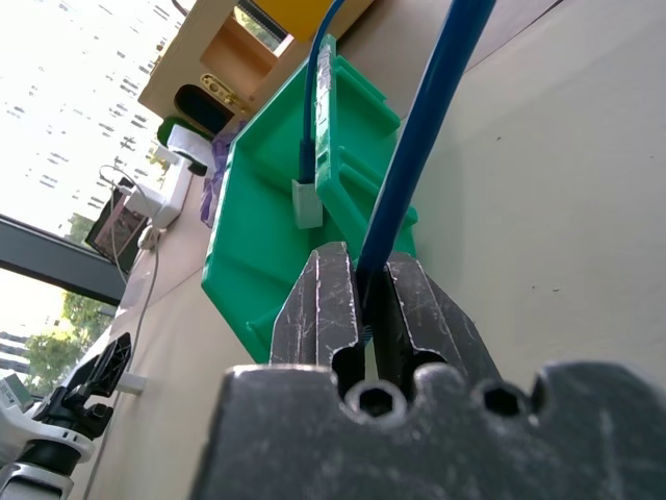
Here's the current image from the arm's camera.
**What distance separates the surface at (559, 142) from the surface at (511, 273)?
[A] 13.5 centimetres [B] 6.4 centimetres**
[B]

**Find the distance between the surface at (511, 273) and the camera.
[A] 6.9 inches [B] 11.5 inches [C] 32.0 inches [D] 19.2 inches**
[A]

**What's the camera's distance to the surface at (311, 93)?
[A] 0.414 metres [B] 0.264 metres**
[B]

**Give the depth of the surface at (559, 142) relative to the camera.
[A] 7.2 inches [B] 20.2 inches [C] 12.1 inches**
[A]

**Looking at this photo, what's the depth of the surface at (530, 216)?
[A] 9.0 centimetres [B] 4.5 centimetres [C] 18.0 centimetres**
[C]

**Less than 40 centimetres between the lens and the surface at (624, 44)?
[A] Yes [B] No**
[A]

